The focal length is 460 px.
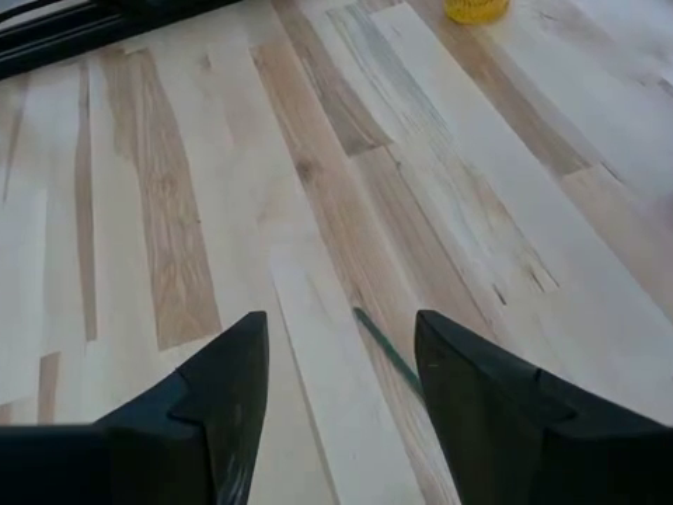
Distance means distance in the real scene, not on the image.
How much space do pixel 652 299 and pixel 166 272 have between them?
0.327m

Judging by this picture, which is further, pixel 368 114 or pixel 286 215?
pixel 368 114

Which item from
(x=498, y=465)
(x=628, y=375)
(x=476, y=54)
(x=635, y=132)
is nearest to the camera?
(x=498, y=465)

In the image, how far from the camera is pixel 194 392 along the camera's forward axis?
65mm

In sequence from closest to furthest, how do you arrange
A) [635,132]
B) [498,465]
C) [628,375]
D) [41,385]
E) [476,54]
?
[498,465] < [628,375] < [41,385] < [635,132] < [476,54]

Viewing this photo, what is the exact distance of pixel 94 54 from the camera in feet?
1.695

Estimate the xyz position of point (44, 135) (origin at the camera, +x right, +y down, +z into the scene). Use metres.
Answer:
(-0.303, -0.121, 0.444)

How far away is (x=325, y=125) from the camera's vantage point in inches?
16.00

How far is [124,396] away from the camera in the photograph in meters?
0.288

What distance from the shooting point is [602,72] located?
406 mm

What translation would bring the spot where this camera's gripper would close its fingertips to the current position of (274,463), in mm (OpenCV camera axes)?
(-38, 103, 150)

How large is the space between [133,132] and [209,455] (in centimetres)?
43.7

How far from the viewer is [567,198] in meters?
0.340

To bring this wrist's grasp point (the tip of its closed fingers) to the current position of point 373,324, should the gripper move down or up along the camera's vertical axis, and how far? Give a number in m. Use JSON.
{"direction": "down", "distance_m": 0.028}

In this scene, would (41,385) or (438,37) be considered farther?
(438,37)

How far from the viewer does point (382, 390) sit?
0.911 feet

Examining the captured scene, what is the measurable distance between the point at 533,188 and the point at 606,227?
5.4 cm

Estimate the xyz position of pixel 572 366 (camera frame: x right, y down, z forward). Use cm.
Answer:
(13.7, 6.7, 27.6)

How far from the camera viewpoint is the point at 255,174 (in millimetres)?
383

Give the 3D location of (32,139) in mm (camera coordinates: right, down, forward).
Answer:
(-314, -117, 442)

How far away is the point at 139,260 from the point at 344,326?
6.74 inches

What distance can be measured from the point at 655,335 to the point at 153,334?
0.318m

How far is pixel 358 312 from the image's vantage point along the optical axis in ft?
1.005

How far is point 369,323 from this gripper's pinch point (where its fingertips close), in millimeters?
195

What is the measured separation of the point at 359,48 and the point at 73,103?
1.017ft

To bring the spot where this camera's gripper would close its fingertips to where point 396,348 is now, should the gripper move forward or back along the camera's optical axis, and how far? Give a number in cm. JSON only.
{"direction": "forward", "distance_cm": 18.1}

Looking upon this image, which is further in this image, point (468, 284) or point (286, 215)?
point (286, 215)
